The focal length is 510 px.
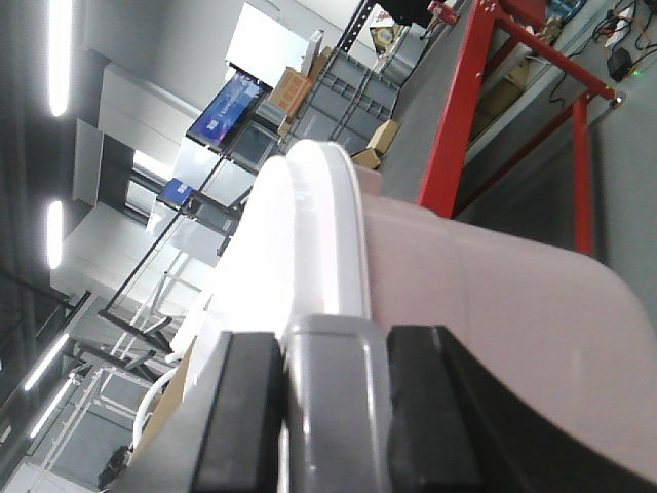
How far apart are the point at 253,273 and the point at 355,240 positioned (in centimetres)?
9.0

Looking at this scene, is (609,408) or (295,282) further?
(609,408)

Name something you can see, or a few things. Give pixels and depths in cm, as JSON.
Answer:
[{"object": "bin", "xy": [481, 297], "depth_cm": 17.1}]

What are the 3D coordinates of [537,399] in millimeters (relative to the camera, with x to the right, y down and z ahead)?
(69, 56, 169)

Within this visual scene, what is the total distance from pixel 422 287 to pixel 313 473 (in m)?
0.08

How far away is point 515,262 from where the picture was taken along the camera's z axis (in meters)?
0.20

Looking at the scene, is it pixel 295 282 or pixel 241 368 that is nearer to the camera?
pixel 241 368

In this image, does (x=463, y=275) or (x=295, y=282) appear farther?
(x=463, y=275)

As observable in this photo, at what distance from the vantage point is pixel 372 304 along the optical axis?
0.454 ft

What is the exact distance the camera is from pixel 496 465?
68 mm

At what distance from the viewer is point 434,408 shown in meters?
0.08

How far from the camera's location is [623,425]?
0.17 metres

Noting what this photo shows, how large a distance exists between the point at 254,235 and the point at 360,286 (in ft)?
0.37

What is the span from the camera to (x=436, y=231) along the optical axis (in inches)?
7.21

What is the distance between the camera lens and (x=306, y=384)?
3.78 inches

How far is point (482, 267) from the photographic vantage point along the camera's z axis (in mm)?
181

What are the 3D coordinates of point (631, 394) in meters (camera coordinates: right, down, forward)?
(0.107, 0.058, 0.180)
